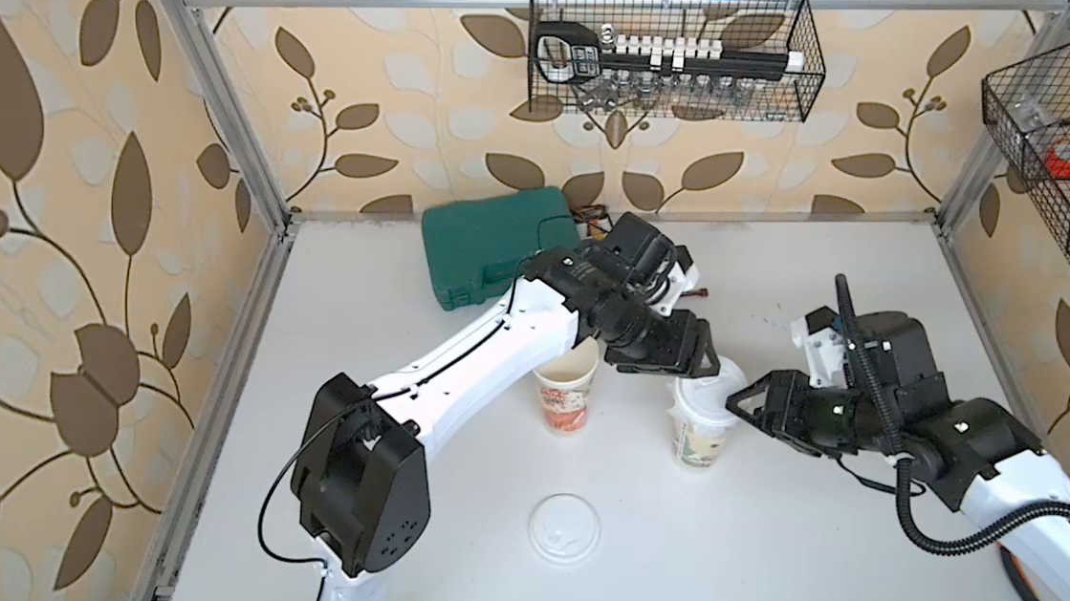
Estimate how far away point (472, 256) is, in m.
1.145
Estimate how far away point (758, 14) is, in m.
0.952
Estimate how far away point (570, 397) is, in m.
0.865
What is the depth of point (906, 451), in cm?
56.0
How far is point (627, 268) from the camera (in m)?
0.664
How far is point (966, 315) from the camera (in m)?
1.110
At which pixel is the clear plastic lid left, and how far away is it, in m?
(564, 528), 0.877 m
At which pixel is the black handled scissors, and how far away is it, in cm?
(565, 51), 86.2 cm
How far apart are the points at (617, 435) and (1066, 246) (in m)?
0.571
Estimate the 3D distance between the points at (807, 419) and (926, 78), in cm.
66.0
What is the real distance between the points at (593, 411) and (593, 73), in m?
0.458
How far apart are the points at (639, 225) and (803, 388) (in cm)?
23.0
